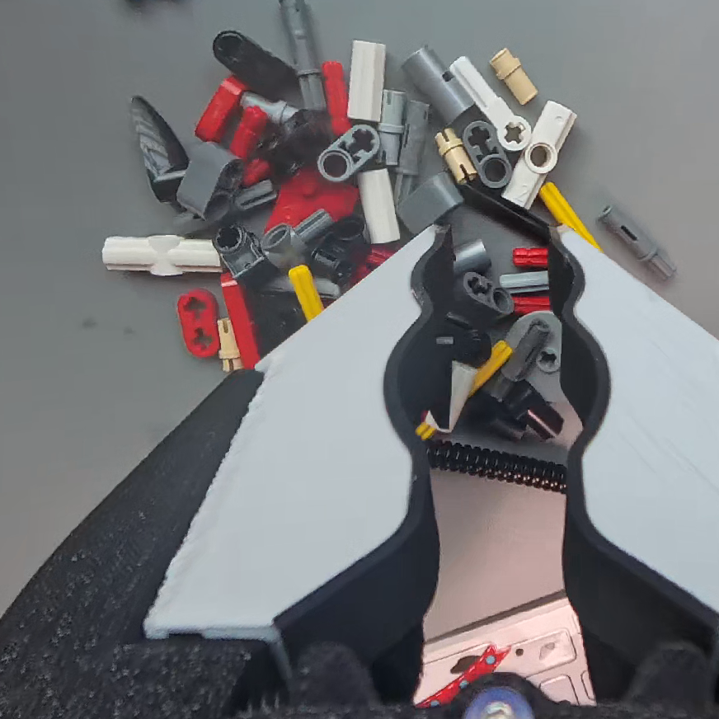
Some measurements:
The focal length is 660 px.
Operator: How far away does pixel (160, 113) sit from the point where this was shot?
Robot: About 15.2 centimeters.
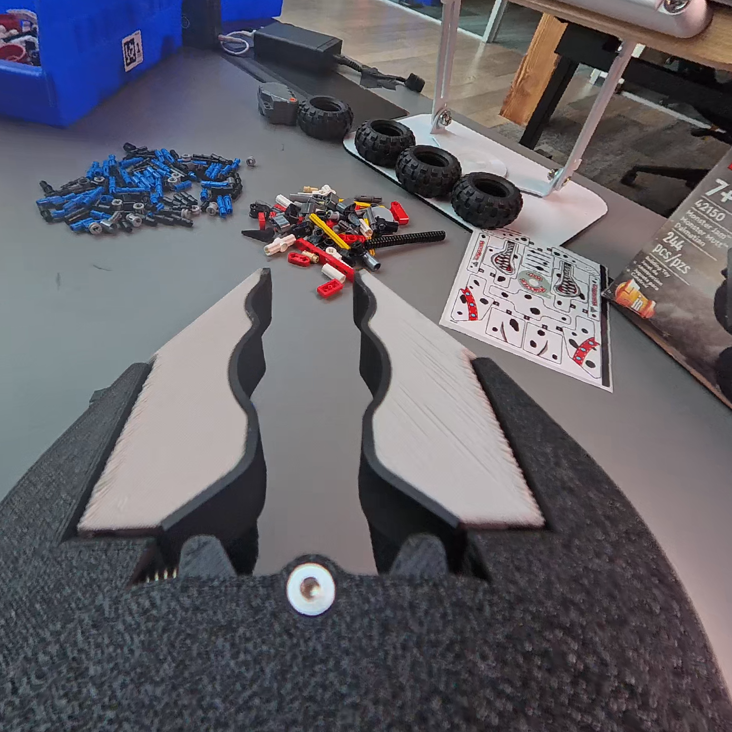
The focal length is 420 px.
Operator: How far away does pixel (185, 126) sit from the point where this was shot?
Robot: About 36.4 centimeters.
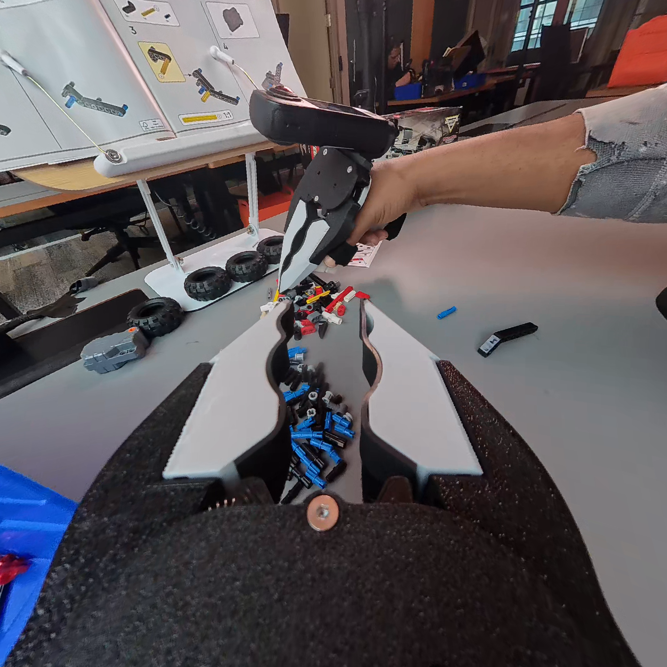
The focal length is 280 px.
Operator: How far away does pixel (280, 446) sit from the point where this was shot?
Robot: About 7.1 centimeters.
